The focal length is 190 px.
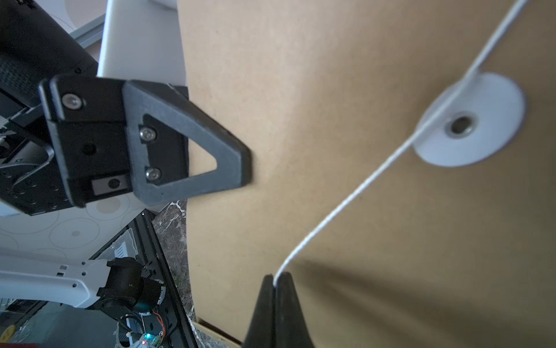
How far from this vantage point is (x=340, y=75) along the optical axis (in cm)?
6.1

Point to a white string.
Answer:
(343, 203)

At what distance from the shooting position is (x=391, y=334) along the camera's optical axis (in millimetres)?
91

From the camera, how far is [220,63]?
3.13 inches

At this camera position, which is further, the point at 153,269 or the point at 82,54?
the point at 153,269

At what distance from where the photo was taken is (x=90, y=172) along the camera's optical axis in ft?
0.349

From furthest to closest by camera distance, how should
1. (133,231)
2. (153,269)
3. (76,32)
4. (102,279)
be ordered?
(133,231), (153,269), (76,32), (102,279)

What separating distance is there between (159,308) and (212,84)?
0.551 meters

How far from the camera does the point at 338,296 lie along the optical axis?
97 millimetres

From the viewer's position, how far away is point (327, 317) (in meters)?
0.103

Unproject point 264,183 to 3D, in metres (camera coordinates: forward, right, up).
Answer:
(0.089, -0.006, -0.005)

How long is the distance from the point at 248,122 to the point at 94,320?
72.1 cm

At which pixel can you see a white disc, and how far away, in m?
(469, 120), 0.053 m

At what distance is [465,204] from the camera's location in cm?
6.0

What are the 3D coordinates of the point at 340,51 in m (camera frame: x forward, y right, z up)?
(0.058, 0.019, 0.034)

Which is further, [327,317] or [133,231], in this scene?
[133,231]

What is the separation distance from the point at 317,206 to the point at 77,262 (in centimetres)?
46.5

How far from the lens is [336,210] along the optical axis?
0.079 m

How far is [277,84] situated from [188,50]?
0.157 feet
